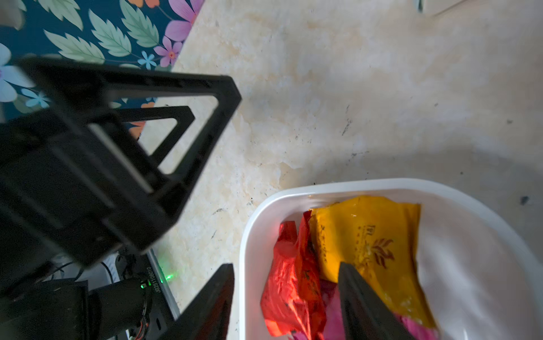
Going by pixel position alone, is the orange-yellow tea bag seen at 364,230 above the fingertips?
yes
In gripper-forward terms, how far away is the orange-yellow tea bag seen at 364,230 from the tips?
30 mm
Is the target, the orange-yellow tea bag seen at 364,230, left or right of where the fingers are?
right
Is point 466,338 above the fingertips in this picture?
no
